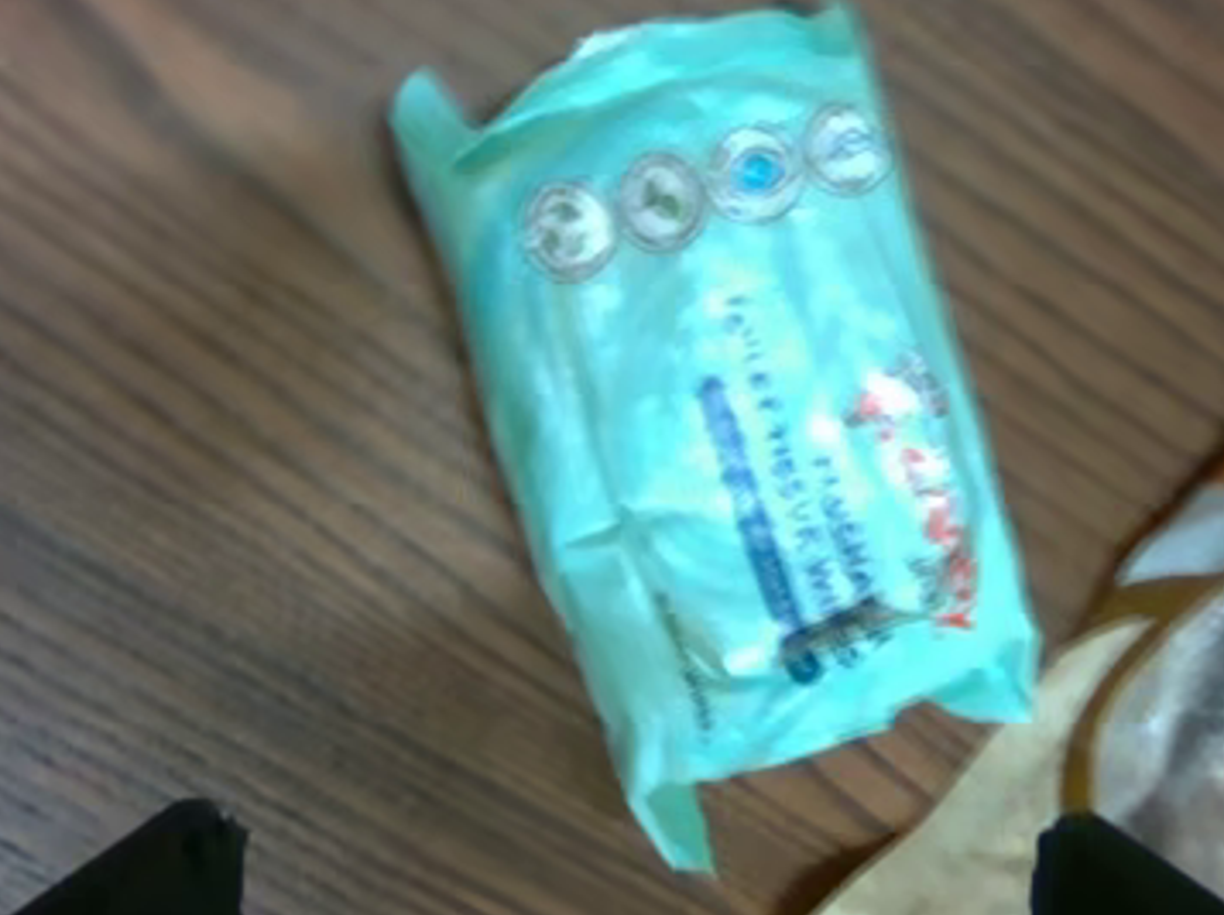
A gripper closing on the teal packet needs an opening of about 7.3 cm.
The actual length of the teal packet is close to 11.6 cm.
